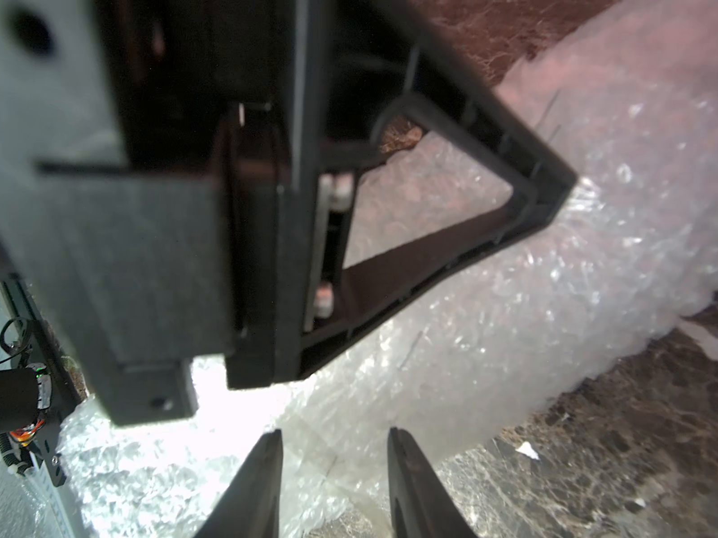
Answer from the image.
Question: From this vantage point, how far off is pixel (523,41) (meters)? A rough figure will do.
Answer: 0.17m

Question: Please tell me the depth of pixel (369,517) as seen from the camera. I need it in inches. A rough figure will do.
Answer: 7in

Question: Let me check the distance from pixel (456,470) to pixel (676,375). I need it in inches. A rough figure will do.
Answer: 4in

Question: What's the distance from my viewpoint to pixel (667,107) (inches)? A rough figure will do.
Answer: 3in

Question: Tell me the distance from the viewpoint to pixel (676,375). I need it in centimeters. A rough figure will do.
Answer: 13cm

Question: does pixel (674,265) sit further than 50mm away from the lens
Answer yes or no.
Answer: Yes

